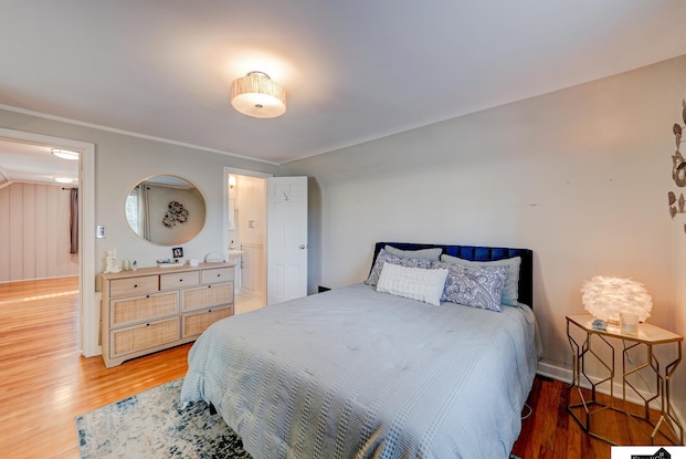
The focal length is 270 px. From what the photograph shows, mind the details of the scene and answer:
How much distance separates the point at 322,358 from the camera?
4.15 ft

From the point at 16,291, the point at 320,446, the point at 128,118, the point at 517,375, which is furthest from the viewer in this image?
the point at 16,291

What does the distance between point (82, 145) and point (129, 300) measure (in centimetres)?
160

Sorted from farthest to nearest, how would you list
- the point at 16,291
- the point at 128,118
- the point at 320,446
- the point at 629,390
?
the point at 16,291 → the point at 128,118 → the point at 629,390 → the point at 320,446

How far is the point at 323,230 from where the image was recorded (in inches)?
157

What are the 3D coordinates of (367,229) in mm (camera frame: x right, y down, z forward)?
(310, 3, 3462)

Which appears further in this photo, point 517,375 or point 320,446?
point 517,375

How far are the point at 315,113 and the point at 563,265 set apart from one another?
2.49 m

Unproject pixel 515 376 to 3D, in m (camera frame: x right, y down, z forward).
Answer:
(0.96, 0.82, 1.50)

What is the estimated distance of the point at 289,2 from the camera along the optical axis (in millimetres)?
1277

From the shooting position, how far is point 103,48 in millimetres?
1571

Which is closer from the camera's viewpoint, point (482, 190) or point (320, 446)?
point (320, 446)

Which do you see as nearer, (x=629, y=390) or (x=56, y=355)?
(x=629, y=390)

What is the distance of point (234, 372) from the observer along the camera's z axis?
4.82 feet

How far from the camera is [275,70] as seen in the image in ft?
5.97

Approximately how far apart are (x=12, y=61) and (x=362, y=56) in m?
2.21

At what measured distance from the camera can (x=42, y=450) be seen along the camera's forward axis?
1.53 metres

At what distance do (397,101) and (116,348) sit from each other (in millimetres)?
3414

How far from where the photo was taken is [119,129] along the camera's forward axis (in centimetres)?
283

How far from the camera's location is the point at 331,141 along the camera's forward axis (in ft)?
11.1

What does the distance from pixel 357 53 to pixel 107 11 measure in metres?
1.29

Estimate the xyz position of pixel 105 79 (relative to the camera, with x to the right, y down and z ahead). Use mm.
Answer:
(-1682, -1062, 1893)

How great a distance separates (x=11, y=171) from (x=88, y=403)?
5.61m
